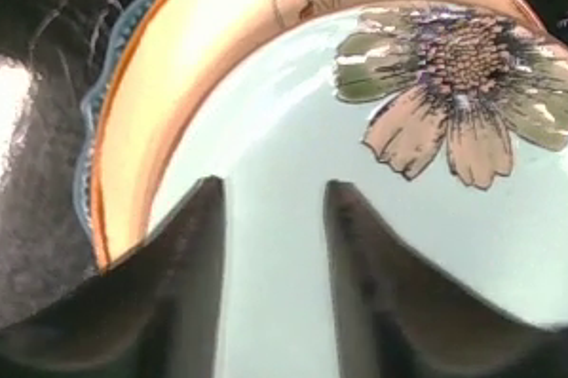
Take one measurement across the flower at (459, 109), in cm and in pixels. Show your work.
Real span ≈ 6.6 cm
Endpoints: (451, 171), (473, 8)
Span in pixels = √((473 - 451)² + (171 - 8)²) = 164 px
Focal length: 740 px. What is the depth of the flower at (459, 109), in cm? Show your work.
Depth = focal length · real span / span in pixels = 740 · 6.6 / 164 = 29.8 cm
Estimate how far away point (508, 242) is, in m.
0.295
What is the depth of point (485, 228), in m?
0.297
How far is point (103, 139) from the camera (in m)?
0.271
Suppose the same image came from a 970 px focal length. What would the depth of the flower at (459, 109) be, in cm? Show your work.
Depth = focal length · real span / span in pixels = 970 · 6.6 / 164 = 39.0 cm
